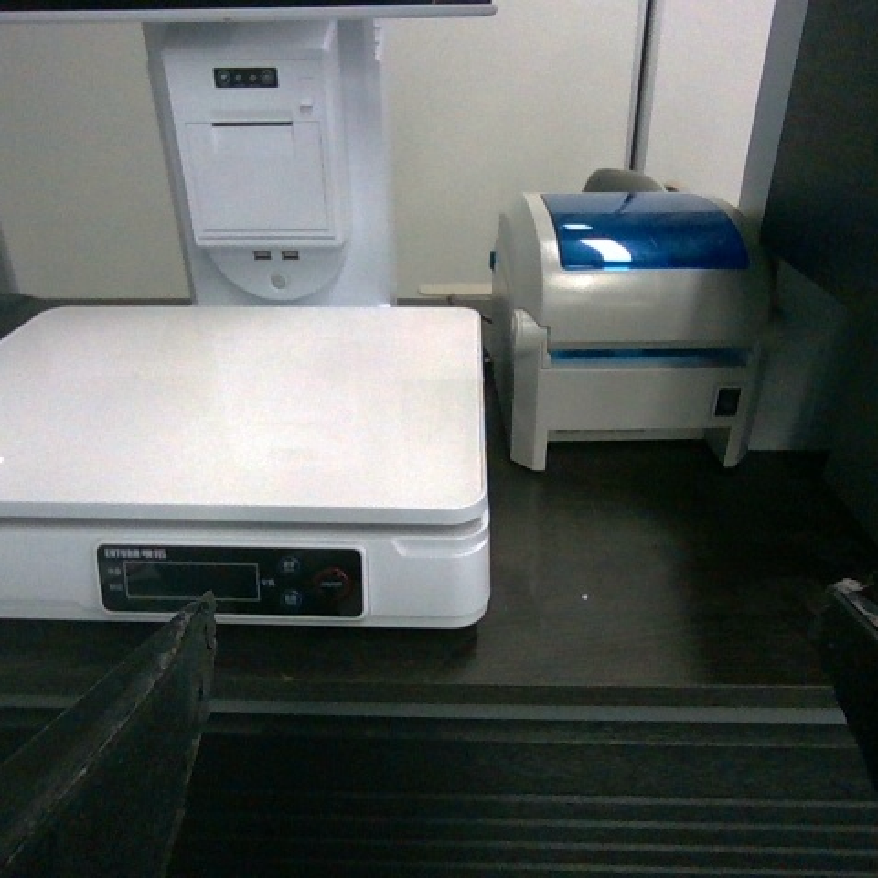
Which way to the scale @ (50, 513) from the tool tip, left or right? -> Left
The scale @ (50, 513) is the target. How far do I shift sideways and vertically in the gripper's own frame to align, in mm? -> Left: 202 millimetres / down: 133 millimetres
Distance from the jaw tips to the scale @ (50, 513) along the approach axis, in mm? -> Approx. 214 millimetres
